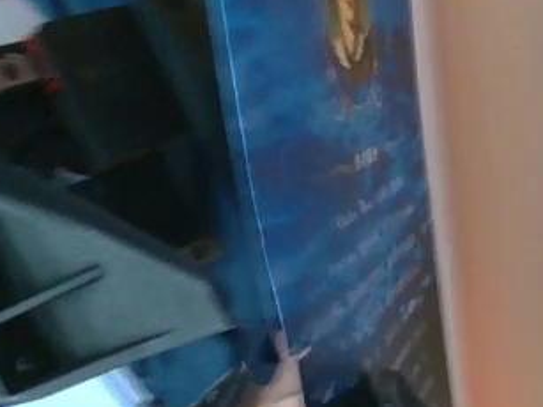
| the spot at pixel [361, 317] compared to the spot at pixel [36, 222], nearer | The spot at pixel [361, 317] |
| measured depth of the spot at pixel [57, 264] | 20.1 cm |
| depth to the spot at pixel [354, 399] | 13.9 cm |
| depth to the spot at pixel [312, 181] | 13.6 cm |
